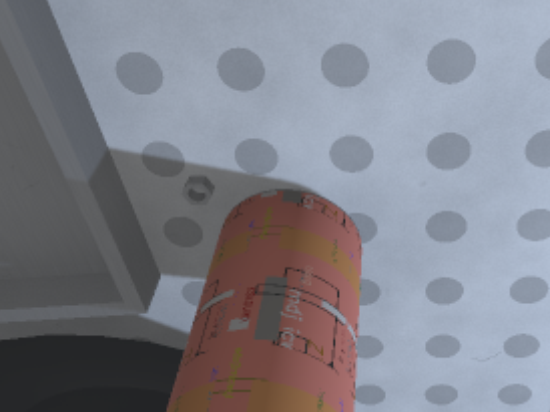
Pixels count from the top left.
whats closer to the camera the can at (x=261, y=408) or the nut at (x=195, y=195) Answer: can
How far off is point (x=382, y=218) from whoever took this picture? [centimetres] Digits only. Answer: 25.0
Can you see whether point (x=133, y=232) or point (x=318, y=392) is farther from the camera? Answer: point (x=133, y=232)
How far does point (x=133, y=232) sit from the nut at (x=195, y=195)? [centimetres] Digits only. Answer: 2.9
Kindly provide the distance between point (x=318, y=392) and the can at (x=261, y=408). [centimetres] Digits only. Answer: 1.7
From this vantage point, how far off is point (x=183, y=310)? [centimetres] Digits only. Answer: 29.4
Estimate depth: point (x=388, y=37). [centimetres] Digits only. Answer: 20.7
